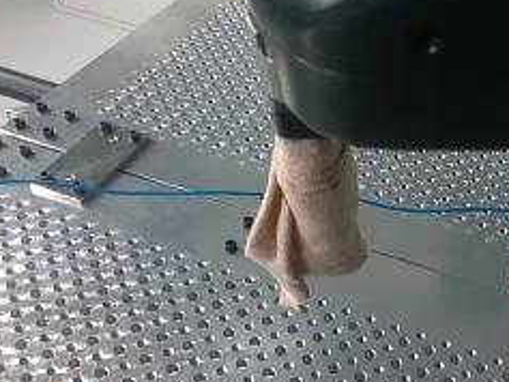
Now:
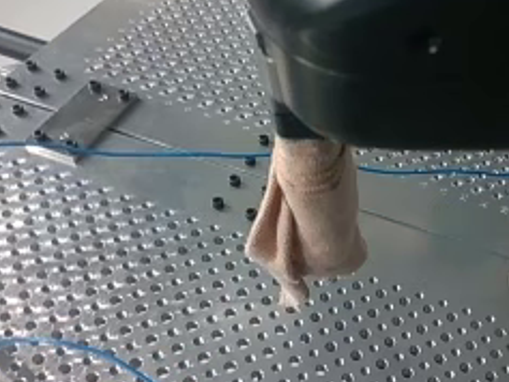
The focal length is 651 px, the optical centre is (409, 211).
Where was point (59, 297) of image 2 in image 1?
[58, 346]
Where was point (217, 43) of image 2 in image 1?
[233, 85]
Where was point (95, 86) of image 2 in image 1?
[105, 127]
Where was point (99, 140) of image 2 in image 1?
[108, 181]
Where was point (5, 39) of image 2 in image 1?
[17, 83]
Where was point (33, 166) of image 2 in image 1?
[37, 208]
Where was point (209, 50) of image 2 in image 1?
[224, 91]
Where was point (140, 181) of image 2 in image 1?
[149, 224]
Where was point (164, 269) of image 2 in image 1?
[172, 316]
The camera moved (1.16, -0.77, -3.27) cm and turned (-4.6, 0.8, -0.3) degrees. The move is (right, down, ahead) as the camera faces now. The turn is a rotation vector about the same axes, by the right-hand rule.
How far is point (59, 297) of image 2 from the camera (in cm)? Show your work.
Same point in image 1: (58, 346)
Lens distortion: small
Corrected for the turn = (58, 346) rotated by (4.6, -0.8, 0.3) degrees = (50, 291)
Shift in x = 50 - 59 = -9 px, too small to triangulate
Depth by eye ≈ 47.7 cm
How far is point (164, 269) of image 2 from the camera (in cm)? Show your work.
Same point in image 1: (172, 316)
Lens distortion: small
Corrected for the turn = (172, 316) rotated by (4.6, -0.8, 0.3) degrees = (164, 262)
Shift in y = 262 - 269 = -7 px, too small to triangulate
Depth by eye ≈ 50.6 cm
